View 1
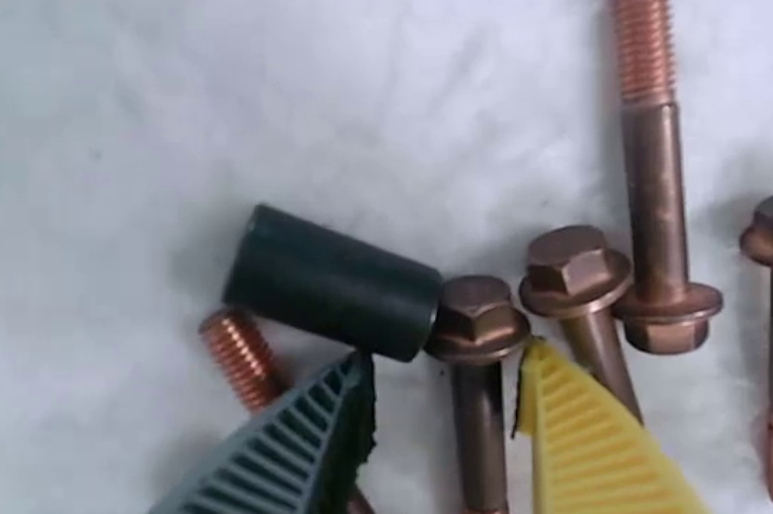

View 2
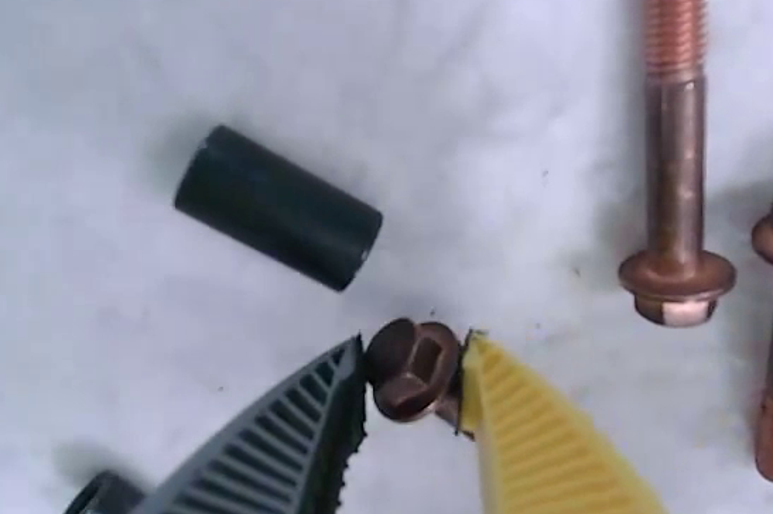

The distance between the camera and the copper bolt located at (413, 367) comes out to 11.8 centimeters.
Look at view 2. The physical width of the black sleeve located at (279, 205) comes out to 1.8 centimeters.
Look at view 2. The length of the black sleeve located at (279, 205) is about 3.5 centimeters.
